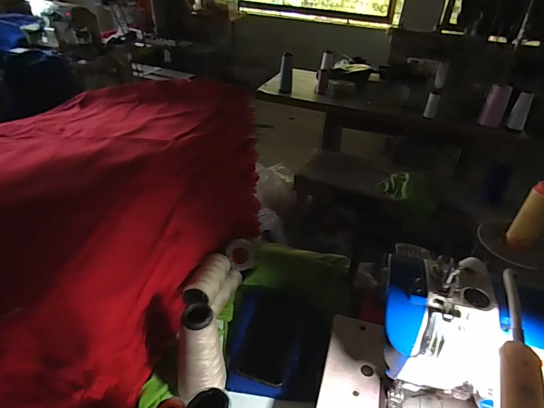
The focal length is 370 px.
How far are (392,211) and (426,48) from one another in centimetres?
79.9

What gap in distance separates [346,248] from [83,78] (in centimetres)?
171.9

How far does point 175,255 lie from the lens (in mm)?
605

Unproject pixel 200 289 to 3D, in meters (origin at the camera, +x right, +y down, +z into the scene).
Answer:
(-0.120, 0.143, 0.633)

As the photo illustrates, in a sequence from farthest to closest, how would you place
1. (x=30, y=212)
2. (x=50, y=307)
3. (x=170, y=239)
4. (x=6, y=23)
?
(x=6, y=23)
(x=170, y=239)
(x=30, y=212)
(x=50, y=307)

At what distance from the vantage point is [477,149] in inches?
68.42

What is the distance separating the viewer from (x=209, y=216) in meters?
0.71

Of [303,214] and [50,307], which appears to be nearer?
[50,307]

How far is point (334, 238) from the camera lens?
2119mm

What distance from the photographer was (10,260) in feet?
1.36

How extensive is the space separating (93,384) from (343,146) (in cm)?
236.6

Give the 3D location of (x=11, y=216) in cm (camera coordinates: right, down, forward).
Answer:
(-30.5, 1.5, 44.3)

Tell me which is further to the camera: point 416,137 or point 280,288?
point 416,137

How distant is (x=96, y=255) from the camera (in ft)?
1.45

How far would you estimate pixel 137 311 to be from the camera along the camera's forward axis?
50.9 centimetres

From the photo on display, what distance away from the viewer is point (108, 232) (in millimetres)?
464

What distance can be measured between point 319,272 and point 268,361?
214 millimetres

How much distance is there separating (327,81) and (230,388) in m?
1.52

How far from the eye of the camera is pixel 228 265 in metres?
0.72

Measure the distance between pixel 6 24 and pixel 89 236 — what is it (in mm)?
2490

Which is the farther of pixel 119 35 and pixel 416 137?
pixel 119 35

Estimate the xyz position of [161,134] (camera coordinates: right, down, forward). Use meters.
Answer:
(-0.190, -0.118, 0.643)

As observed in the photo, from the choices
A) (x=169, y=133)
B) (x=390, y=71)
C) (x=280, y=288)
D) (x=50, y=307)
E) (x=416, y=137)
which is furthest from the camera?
(x=416, y=137)
